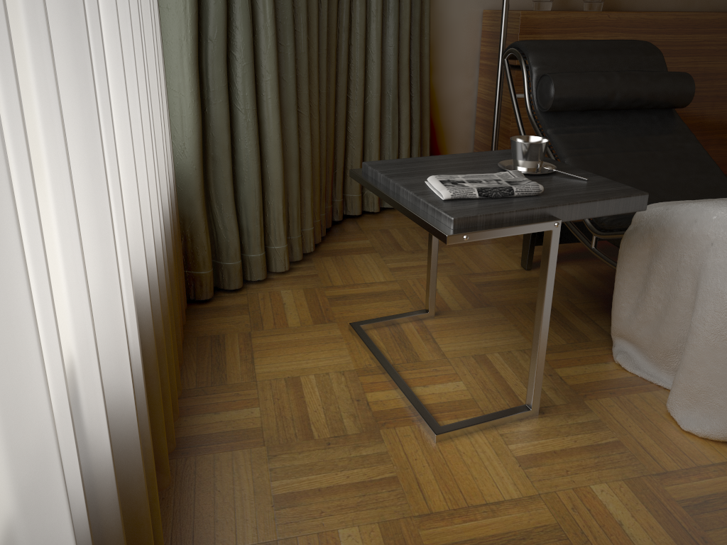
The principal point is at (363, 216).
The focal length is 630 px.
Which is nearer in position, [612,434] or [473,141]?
[612,434]

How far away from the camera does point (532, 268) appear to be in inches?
91.4

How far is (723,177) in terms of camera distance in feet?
6.88

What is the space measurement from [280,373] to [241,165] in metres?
0.71

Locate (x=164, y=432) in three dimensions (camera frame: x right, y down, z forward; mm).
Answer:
(-374, 406, 1177)

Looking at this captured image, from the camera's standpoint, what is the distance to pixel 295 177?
7.29ft

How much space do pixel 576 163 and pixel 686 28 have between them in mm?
1452

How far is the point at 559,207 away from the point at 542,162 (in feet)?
0.93

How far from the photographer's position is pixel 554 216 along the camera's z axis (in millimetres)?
1352

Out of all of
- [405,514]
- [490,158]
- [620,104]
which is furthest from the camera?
[620,104]

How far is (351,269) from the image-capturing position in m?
2.30

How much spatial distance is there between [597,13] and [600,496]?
2.27 meters

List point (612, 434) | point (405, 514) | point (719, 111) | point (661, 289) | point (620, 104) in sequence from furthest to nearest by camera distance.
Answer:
1. point (719, 111)
2. point (620, 104)
3. point (661, 289)
4. point (612, 434)
5. point (405, 514)

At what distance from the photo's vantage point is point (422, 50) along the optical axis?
2.93m

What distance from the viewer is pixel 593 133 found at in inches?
85.3

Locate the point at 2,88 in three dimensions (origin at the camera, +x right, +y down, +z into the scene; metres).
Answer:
(-0.26, -0.09, 0.46)

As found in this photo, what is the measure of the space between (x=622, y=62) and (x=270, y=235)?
1.43 metres

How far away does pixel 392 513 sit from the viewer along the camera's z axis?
3.94 feet

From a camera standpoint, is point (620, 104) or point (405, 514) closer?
point (405, 514)

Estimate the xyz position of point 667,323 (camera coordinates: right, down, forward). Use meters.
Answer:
(0.76, 0.27, 1.57)

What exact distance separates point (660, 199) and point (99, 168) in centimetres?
180

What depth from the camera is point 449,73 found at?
325 cm

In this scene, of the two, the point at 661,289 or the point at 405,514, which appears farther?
the point at 661,289
